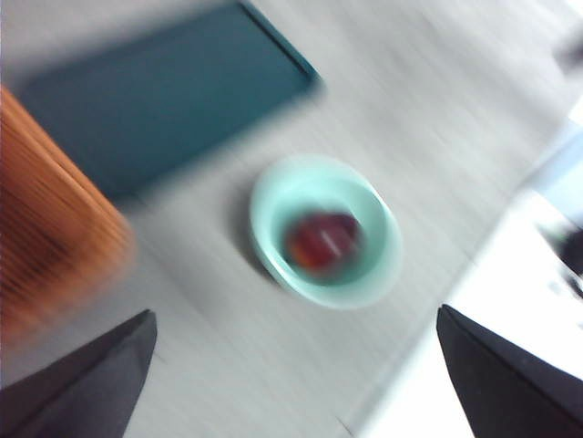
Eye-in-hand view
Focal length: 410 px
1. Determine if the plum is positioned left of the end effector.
No
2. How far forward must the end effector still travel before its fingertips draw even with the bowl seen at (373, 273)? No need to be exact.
20 cm
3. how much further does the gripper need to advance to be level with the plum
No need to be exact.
20 cm
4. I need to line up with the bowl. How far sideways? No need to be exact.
Right: 6 cm
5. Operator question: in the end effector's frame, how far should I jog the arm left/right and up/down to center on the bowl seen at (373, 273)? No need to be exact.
Right: 6 cm; down: 9 cm
